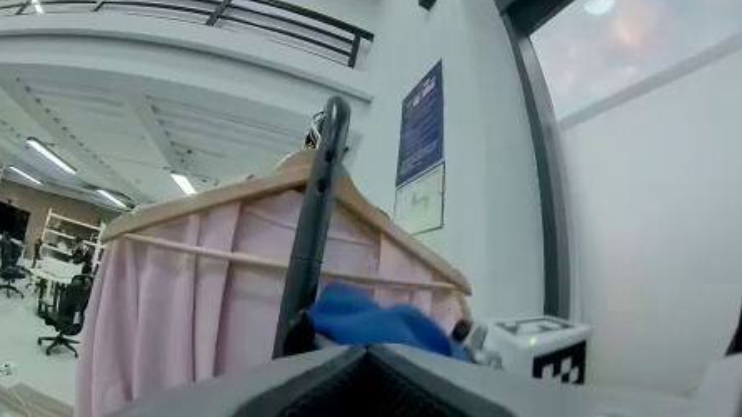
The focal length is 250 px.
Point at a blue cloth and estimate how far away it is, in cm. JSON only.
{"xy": [347, 317], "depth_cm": 14.8}
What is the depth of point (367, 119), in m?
1.69
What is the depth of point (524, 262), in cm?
58.0
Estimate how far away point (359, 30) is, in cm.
207.1
